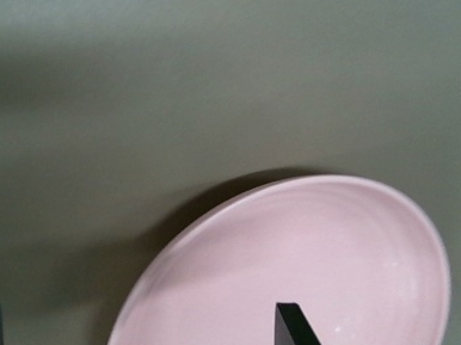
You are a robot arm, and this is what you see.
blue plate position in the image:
no blue plate in view
